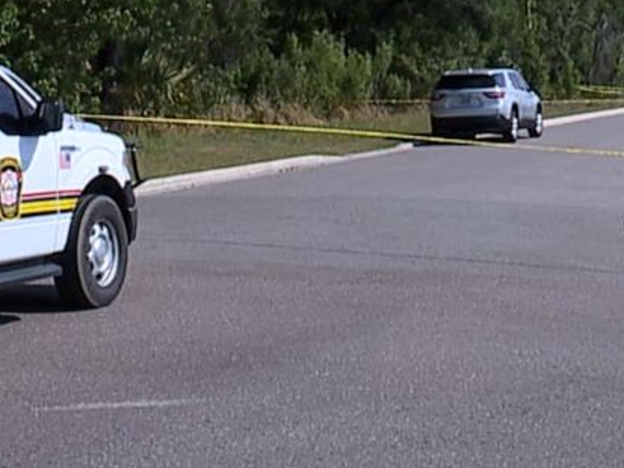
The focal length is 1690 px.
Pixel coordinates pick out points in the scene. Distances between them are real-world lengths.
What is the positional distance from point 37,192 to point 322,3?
156 ft

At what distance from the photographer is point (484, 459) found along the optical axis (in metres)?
7.26

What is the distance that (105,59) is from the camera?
119ft

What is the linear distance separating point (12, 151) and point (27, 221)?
462 millimetres

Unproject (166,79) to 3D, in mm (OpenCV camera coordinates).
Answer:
(-3091, -3303, 36067)

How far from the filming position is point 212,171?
24449 millimetres

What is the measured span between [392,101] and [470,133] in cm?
1540

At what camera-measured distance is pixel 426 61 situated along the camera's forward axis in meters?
57.8

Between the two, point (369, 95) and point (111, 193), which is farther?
point (369, 95)

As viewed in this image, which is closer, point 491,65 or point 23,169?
point 23,169

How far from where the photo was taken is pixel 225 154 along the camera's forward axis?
1117 inches

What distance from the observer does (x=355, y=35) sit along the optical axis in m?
58.3

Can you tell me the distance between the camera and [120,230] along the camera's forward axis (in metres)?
11.8

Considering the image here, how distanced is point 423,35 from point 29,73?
3196 centimetres

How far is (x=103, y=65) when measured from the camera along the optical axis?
36.0m

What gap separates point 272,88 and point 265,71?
2.67 feet

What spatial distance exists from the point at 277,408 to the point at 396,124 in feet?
117

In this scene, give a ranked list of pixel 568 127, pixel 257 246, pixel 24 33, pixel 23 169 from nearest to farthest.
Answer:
1. pixel 23 169
2. pixel 257 246
3. pixel 24 33
4. pixel 568 127

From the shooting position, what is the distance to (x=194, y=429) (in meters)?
7.78

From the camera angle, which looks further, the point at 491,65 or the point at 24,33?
the point at 491,65

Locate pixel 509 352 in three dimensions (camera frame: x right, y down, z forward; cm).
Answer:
(117, 70, 994)

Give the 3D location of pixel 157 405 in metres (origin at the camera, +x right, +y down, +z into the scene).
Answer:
(-0.76, 0.84, 8.33)

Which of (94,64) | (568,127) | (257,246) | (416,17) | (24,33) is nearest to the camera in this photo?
(257,246)
